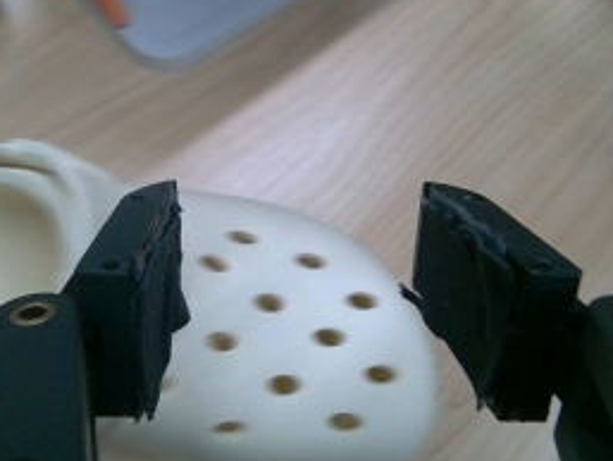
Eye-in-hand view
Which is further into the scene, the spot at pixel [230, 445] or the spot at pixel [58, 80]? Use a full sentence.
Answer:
Of the two, the spot at pixel [230, 445] and the spot at pixel [58, 80], the farther is the spot at pixel [58, 80].
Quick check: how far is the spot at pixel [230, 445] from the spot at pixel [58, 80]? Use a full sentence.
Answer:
A straight line from the spot at pixel [230, 445] to the spot at pixel [58, 80] would be 19.5 centimeters long.
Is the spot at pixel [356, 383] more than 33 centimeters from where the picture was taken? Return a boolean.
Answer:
False
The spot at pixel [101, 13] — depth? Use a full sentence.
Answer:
The depth at the spot at pixel [101, 13] is 26.3 centimeters.
